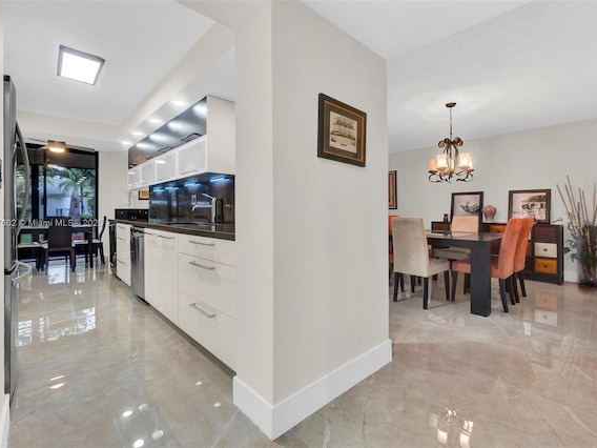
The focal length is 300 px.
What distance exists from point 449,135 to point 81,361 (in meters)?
5.67

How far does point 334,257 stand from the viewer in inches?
68.4

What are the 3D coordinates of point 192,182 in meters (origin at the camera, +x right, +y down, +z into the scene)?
(-1.32, -0.52, 3.84)

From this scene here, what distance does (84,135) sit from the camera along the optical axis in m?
4.94

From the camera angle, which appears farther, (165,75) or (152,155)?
(152,155)

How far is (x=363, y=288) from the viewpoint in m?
1.94

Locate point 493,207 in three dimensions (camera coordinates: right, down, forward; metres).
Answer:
(3.30, -0.28, 5.08)

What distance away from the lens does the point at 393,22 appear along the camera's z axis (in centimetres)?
172

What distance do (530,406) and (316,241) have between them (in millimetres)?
1434

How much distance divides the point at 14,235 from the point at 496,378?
2.88m

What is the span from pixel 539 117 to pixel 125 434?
18.1 feet

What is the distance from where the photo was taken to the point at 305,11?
1.58 metres

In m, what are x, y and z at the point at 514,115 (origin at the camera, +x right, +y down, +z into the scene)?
(2.94, -1.48, 4.08)

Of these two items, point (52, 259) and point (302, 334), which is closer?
point (302, 334)

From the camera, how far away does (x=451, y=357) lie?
216 cm

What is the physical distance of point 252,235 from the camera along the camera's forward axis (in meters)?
1.54

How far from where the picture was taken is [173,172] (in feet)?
11.6

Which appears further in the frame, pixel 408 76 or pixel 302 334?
pixel 408 76

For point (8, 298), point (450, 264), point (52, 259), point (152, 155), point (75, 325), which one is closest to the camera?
point (8, 298)

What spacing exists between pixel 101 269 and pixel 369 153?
532 cm

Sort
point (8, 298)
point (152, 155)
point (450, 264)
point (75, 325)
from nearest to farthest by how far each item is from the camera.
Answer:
point (8, 298)
point (75, 325)
point (450, 264)
point (152, 155)

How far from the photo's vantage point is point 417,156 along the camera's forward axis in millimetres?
6245

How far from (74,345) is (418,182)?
596cm
